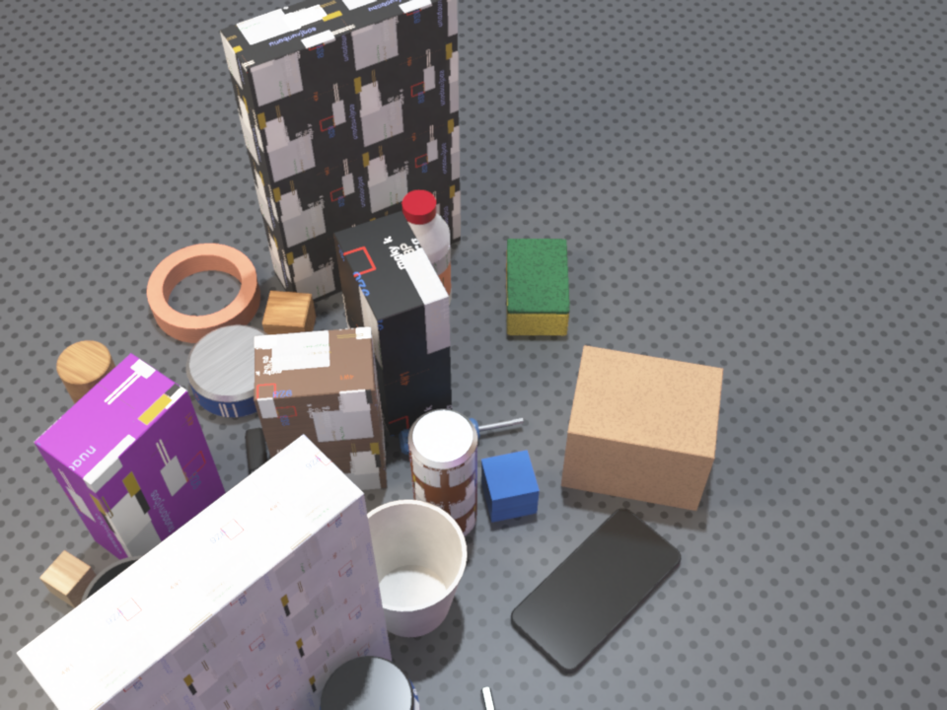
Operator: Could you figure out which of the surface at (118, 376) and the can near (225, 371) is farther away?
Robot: Comparing how far the surface at (118, 376) and the can near (225, 371) are from the camera, the farther is the can near (225, 371).
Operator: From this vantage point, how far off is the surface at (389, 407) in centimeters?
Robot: The depth of the surface at (389, 407) is 98.4cm.
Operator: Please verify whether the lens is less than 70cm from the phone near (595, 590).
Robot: no
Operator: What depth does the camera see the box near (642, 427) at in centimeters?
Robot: The box near (642, 427) is at a depth of 92.1cm.
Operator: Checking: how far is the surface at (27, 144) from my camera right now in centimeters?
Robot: In camera coordinates, the surface at (27, 144) has a depth of 123.7cm.
